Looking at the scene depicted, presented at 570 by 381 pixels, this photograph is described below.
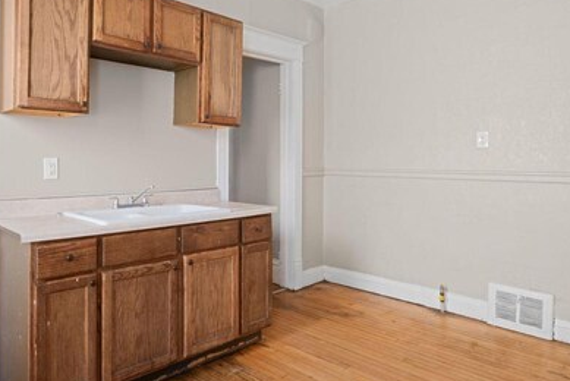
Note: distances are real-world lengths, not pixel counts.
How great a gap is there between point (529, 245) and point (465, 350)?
884mm

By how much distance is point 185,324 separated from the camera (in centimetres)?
240

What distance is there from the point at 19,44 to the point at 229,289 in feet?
5.63

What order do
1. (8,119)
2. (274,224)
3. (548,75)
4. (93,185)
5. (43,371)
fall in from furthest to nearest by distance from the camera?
(274,224), (548,75), (93,185), (8,119), (43,371)

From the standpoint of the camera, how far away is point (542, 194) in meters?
3.28

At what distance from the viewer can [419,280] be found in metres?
3.86

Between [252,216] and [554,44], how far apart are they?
2274 mm

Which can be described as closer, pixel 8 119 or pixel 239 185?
pixel 8 119

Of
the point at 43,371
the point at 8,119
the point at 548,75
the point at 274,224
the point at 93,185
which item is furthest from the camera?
the point at 274,224

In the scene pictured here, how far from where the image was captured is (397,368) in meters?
2.73

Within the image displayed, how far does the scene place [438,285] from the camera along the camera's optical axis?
12.4 feet

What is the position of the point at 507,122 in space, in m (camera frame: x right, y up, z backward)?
(1.53, 0.49, -3.37)

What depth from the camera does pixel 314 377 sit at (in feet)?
8.40

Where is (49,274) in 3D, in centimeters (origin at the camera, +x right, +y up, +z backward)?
(-100, -36, -182)

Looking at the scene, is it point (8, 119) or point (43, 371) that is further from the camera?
point (8, 119)

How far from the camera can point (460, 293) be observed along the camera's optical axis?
366 centimetres

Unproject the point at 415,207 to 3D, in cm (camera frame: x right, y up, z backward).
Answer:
(103, -12, -386)

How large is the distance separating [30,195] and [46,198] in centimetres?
9

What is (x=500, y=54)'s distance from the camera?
3366mm

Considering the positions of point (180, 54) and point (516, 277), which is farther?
point (516, 277)

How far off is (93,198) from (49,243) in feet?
2.63

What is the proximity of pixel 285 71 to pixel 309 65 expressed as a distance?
0.30 meters

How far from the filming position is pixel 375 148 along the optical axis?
4.04 metres
